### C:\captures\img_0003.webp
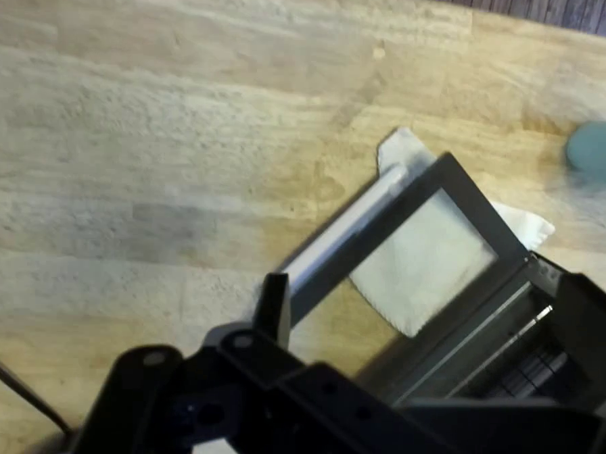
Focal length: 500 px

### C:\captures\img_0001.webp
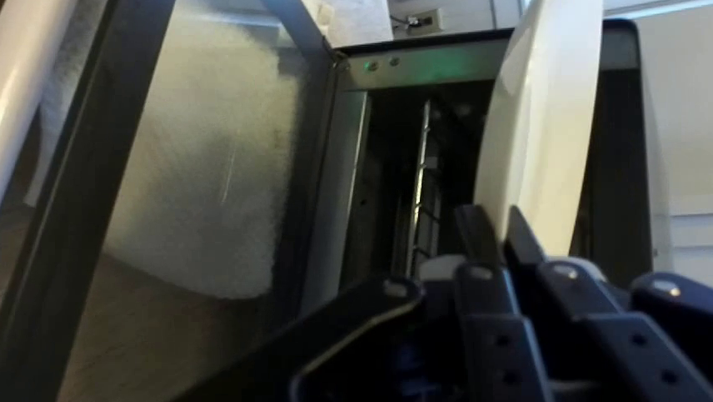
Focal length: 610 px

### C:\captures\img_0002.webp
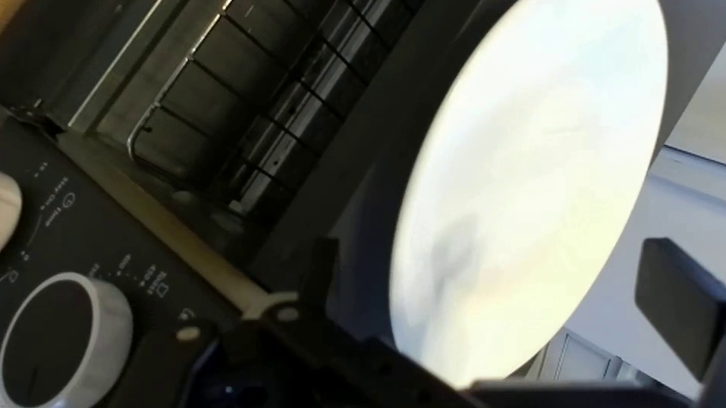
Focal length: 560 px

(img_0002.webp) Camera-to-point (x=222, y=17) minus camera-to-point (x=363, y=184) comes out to 12 centimeters.
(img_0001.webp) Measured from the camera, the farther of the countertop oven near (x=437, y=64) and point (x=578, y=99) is the countertop oven near (x=437, y=64).
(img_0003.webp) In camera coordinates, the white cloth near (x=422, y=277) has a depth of 53 centimeters.
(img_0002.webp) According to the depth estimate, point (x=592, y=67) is 20 centimeters from the camera.
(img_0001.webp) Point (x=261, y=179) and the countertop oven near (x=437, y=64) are 13 centimeters apart.
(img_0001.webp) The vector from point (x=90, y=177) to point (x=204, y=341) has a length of 14 centimeters.
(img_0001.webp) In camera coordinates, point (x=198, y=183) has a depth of 29 centimeters.
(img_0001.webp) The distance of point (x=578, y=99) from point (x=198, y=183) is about 17 centimeters.
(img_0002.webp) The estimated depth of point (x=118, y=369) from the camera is 17 centimeters.
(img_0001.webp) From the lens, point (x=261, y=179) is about 32 centimeters away.
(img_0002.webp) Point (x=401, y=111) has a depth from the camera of 17 centimeters.
